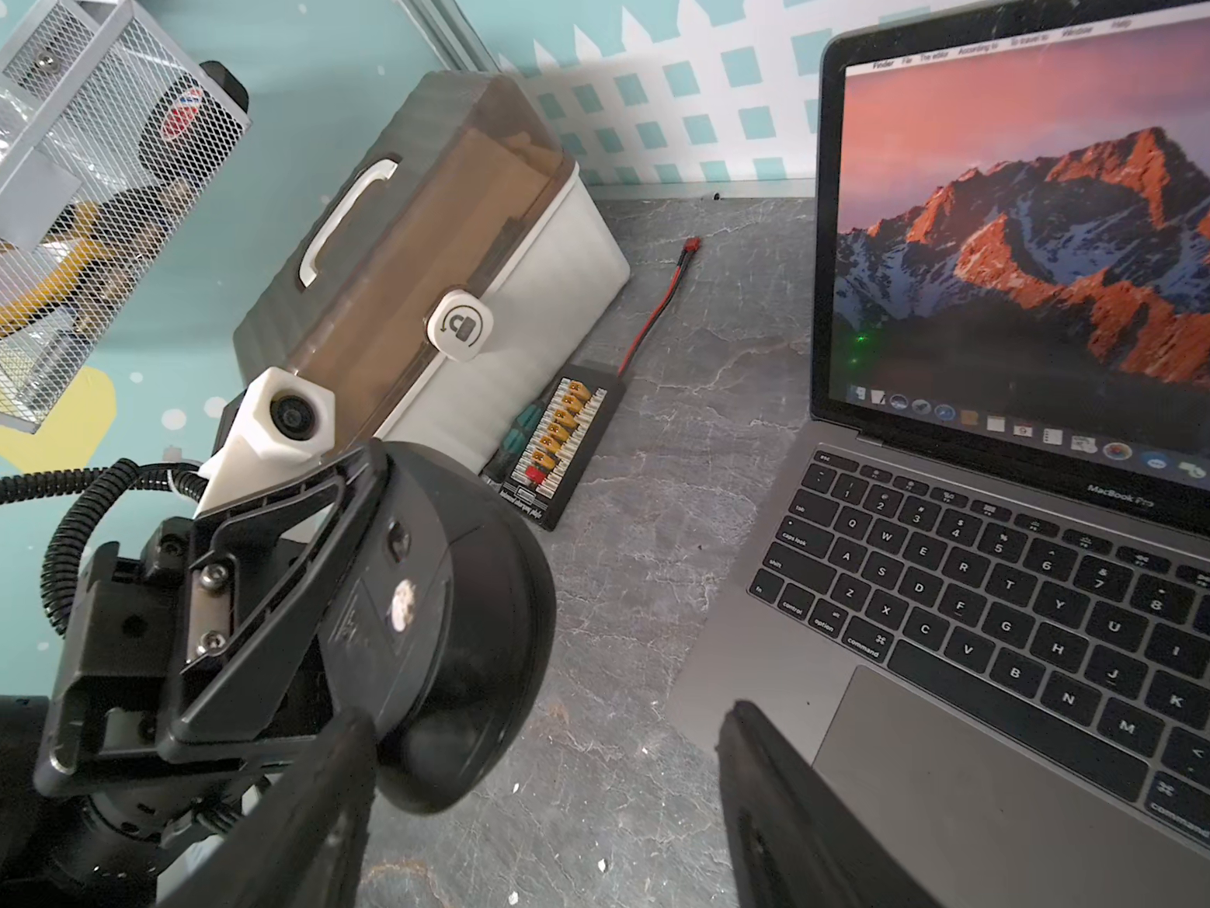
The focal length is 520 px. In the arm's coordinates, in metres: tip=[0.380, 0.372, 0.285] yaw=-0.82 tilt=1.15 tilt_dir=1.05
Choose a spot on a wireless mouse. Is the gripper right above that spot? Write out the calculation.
Wireless mouse: pixel (451, 613)
Going straight down, the gripper lands at: (824, 806)
Error right in the picture ≈ -0.008 m
Error up in the picture ≈ 0.020 m
Picture right, in the arm's axes = (cos(yaw), sin(yaw)) = (cos(-0.82), sin(-0.82)) = (0.682, -0.731)
Picture up, in the arm's axes = (-sin(yaw), cos(yaw)) = (0.731, 0.682)
Move = error right × picture right + error up × picture up = -0.008 × (0.682, -0.731) + 0.020 × (0.731, 0.682) = (0.009, 0.019) m
Goal = tip + move = (0.380, 0.372) + (0.009, 0.019) = (0.389, 0.391) m
Distance to move = √(0.009² + 0.019²) = 0.021 m
Lined up (within 0.02 m)? 0.021 ≥ 0.02, so no
